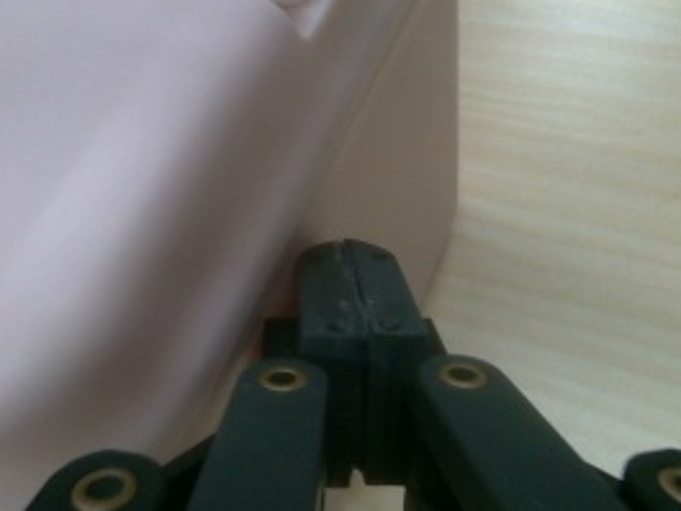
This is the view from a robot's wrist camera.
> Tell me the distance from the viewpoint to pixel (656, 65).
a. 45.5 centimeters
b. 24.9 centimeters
b
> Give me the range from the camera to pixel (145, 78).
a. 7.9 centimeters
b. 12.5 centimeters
a
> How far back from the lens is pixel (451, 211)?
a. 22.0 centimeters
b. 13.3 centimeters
a
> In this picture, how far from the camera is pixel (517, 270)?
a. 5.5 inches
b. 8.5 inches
b
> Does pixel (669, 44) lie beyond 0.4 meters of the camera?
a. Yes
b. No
b
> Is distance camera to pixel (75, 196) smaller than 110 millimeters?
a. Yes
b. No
a
